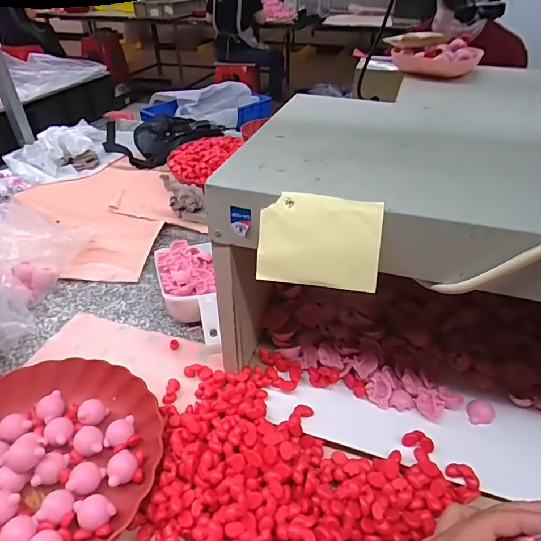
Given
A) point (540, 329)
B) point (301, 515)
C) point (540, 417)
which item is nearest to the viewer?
point (301, 515)

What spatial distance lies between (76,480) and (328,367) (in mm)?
291

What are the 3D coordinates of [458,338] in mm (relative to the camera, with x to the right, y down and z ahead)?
(244, 88, 542)

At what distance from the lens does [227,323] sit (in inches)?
18.43

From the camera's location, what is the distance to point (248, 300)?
0.492 m

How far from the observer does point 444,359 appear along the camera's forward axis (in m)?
0.518

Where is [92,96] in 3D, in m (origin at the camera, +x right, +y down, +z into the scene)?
(-0.569, -0.554, 1.334)

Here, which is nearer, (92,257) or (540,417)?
(540,417)

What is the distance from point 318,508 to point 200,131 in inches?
42.11

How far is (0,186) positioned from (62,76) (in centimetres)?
43.2

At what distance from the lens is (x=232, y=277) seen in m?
0.425

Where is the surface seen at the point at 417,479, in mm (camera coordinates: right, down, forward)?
(142, 203, 406)

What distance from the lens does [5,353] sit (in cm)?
57.3

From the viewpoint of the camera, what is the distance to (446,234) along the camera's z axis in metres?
0.331

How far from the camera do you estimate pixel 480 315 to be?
0.547 m

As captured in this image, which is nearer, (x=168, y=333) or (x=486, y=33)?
(x=168, y=333)

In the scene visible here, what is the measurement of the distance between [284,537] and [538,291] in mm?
289

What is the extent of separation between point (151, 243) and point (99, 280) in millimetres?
113

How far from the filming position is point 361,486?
1.277ft

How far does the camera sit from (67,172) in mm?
1035

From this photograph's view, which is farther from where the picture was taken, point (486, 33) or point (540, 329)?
point (486, 33)

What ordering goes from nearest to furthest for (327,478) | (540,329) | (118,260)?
(327,478)
(540,329)
(118,260)

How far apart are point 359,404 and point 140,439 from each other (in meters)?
0.249
